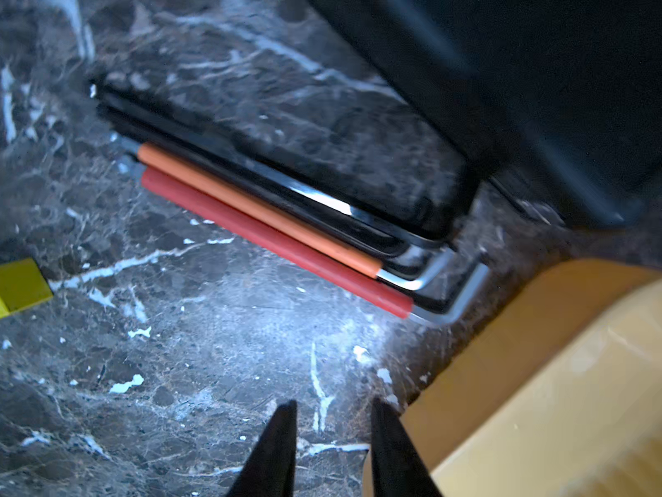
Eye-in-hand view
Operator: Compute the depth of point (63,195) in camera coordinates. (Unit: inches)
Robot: 6.9 in
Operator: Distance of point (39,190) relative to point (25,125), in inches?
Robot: 1.4 in
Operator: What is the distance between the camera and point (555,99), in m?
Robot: 0.100 m
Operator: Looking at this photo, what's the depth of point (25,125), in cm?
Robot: 16.8 cm
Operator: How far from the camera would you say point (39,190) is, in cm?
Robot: 17.6 cm
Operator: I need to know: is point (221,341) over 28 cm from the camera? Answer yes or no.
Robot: no
